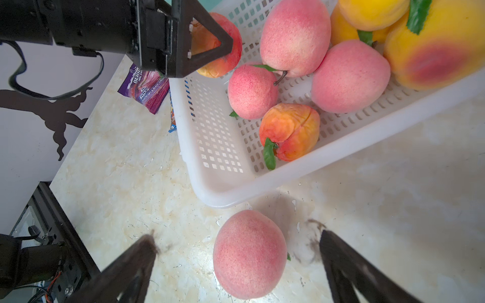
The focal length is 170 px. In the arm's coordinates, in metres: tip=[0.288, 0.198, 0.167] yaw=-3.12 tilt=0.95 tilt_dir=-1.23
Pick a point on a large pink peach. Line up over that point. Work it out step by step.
Large pink peach: pixel (250, 246)
Spot straight below the gripper: (275, 236)
Error right in the picture ≈ -0.021 m
Error up in the picture ≈ -0.009 m
Picture right, in the arm's axes = (cos(yaw), sin(yaw)) = (cos(-3.12), sin(-3.12)) = (-1.000, -0.022)
Picture up, in the arm's axes = (-sin(yaw), cos(yaw)) = (0.022, -1.000)
Move = error right × picture right + error up × picture up = -0.021 × (-1.000, -0.022) + (-0.009) × (0.022, -1.000) = (0.021, 0.009) m
New position = tip + move = (0.288, 0.198) + (0.021, 0.009) = (0.309, 0.207) m
Length of the move = √(0.021² + 0.009²) = 0.023 m
Lined up already (within 0.02 m)? 0.023 ≥ 0.02, so no
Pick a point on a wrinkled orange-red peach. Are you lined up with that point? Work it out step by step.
Wrinkled orange-red peach: pixel (204, 40)
Spot straight below the gripper: (275, 236)
Error right in the picture ≈ -0.050 m
Error up in the picture ≈ 0.196 m
Picture right, in the arm's axes = (cos(yaw), sin(yaw)) = (cos(-3.12), sin(-3.12)) = (-1.000, -0.022)
Picture up, in the arm's axes = (-sin(yaw), cos(yaw)) = (0.022, -1.000)
Move = error right × picture right + error up × picture up = -0.050 × (-1.000, -0.022) + 0.196 × (0.022, -1.000) = (0.054, -0.195) m
New position = tip + move = (0.288, 0.198) + (0.054, -0.195) = (0.342, 0.003) m
Length of the move = √(0.054² + (-0.195)²) = 0.202 m
Lined up (within 0.02 m)? 0.202 ≥ 0.02, so no
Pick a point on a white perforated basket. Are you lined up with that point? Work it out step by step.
White perforated basket: pixel (229, 175)
Spot straight below the gripper: (275, 236)
Error right in the picture ≈ -0.053 m
Error up in the picture ≈ 0.065 m
Picture right, in the arm's axes = (cos(yaw), sin(yaw)) = (cos(-3.12), sin(-3.12)) = (-1.000, -0.022)
Picture up, in the arm's axes = (-sin(yaw), cos(yaw)) = (0.022, -1.000)
Move = error right × picture right + error up × picture up = -0.053 × (-1.000, -0.022) + 0.065 × (0.022, -1.000) = (0.054, -0.064) m
New position = tip + move = (0.288, 0.198) + (0.054, -0.064) = (0.342, 0.134) m
Length of the move = √(0.054² + (-0.064)²) = 0.084 m
Lined up (within 0.02 m)? 0.084 ≥ 0.02, so no
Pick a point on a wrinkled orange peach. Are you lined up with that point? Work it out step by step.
Wrinkled orange peach: pixel (290, 123)
Spot straight below the gripper: (275, 236)
Error right in the picture ≈ 0.030 m
Error up in the picture ≈ 0.107 m
Picture right, in the arm's axes = (cos(yaw), sin(yaw)) = (cos(-3.12), sin(-3.12)) = (-1.000, -0.022)
Picture up, in the arm's axes = (-sin(yaw), cos(yaw)) = (0.022, -1.000)
Move = error right × picture right + error up × picture up = 0.030 × (-1.000, -0.022) + 0.107 × (0.022, -1.000) = (-0.028, -0.108) m
New position = tip + move = (0.288, 0.198) + (-0.028, -0.108) = (0.260, 0.090) m
Length of the move = √((-0.028)² + (-0.108)²) = 0.112 m
Lined up (within 0.02 m)? 0.112 ≥ 0.02, so no
